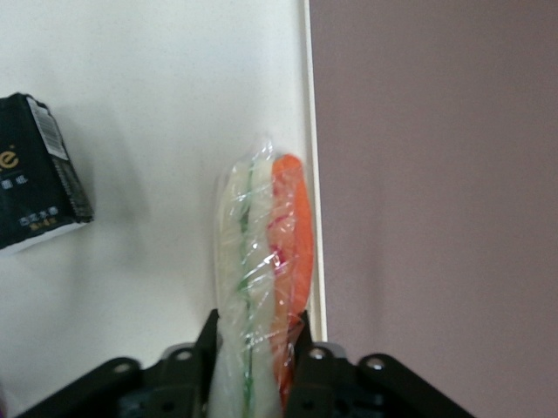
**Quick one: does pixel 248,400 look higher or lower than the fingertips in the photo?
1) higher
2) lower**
2)

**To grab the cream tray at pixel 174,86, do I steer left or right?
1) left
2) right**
1)

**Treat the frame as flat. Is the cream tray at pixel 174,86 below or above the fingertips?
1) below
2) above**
2)

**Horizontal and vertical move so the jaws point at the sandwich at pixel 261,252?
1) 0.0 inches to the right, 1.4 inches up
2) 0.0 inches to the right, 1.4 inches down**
1)

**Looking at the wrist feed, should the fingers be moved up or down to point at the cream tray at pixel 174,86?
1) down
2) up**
2)

